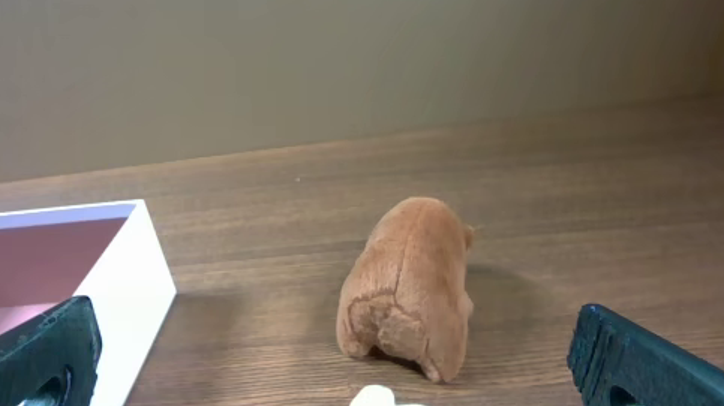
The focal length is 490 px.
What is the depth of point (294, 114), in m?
0.62
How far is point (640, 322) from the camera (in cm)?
31.6
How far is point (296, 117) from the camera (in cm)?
62.1
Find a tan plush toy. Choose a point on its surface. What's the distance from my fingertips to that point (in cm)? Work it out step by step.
Where the fingertips would meet: at (342, 322), depth ≈ 9.5 cm
Tan plush toy: at (405, 307), depth ≈ 27.5 cm
Forward = object depth − fingertip depth = 27.5 − 9.5 = 18.0 cm
Right of the fingertips ≈ 3.5 cm
Down from the fingertips ≈ 5.8 cm
Straight-line distance = √(forward² + right² + down²) = √(18.0² + 3.5² + 5.8²) = 19.2 cm
